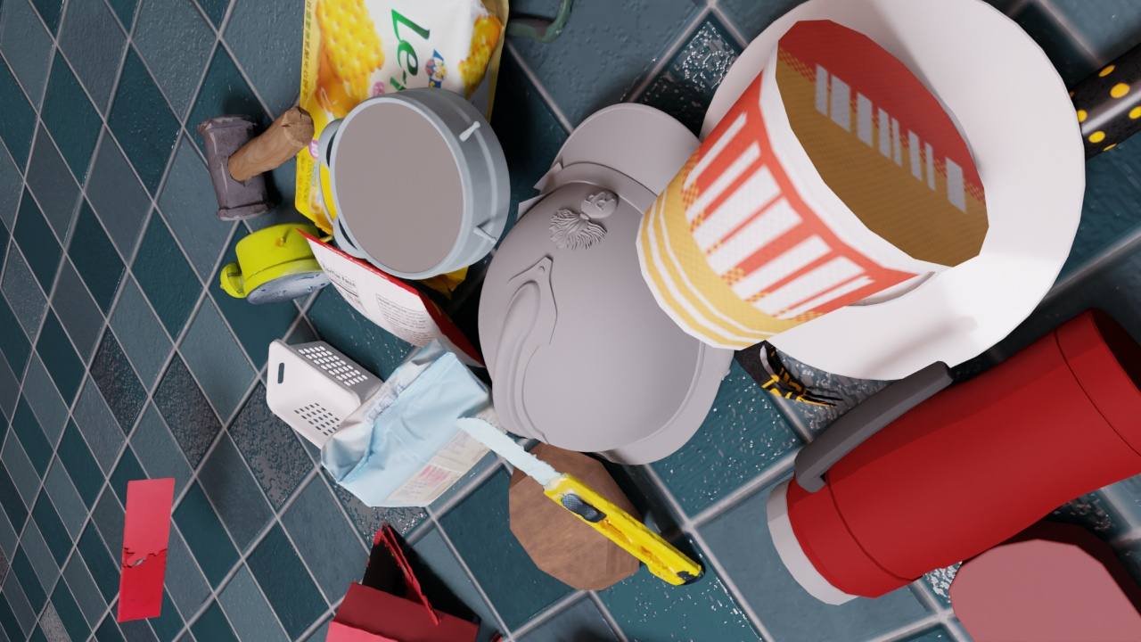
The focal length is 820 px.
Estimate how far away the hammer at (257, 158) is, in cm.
67.1
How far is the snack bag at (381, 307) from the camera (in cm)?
64.9
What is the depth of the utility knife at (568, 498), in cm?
56.4
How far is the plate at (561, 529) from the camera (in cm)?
64.4
